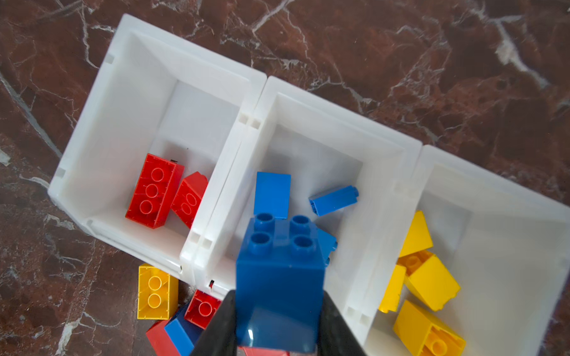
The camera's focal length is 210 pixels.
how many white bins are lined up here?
three bins
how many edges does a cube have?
twelve edges
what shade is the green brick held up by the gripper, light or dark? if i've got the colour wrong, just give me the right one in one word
blue
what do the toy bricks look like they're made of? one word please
plastic
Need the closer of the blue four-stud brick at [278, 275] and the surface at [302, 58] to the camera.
The blue four-stud brick at [278, 275]
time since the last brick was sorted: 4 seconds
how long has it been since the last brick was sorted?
4 seconds
